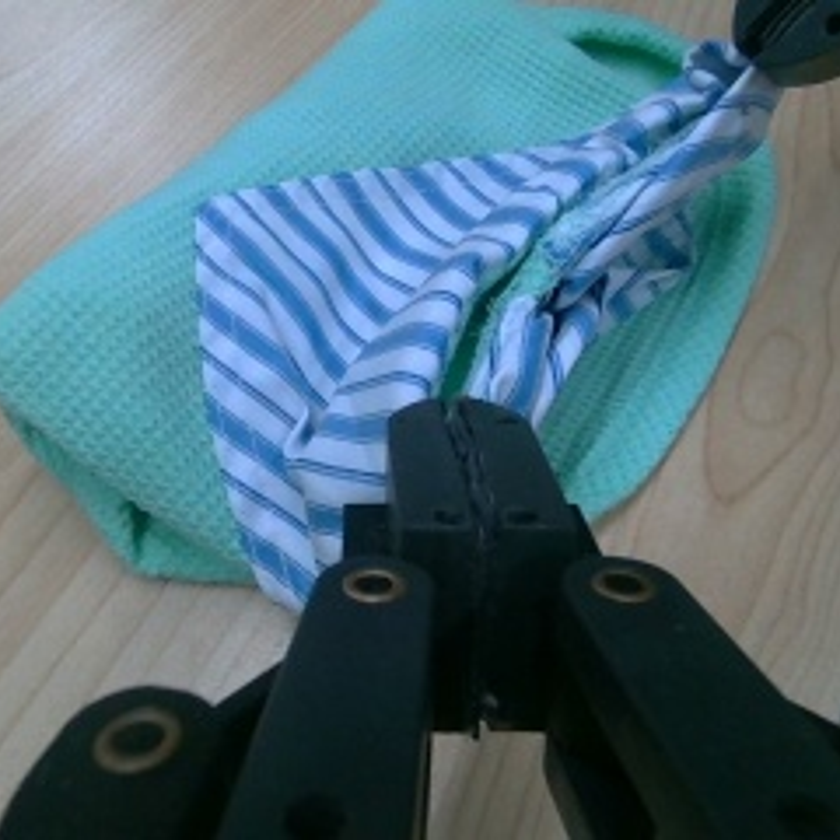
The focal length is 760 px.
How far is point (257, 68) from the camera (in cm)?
21.8
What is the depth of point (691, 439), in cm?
15.8
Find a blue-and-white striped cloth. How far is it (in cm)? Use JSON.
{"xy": [526, 243], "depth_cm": 13.8}
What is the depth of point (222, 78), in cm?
21.7
